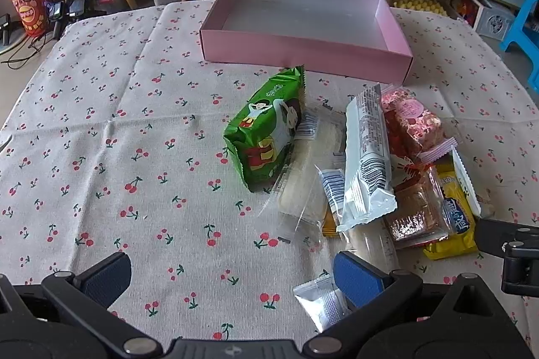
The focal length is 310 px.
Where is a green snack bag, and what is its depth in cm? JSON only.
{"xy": [259, 135], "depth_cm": 22.6}
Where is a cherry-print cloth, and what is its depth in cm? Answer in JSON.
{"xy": [111, 154], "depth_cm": 29.7}
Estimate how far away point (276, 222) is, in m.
0.240
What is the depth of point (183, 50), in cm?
39.0
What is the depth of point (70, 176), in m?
0.285
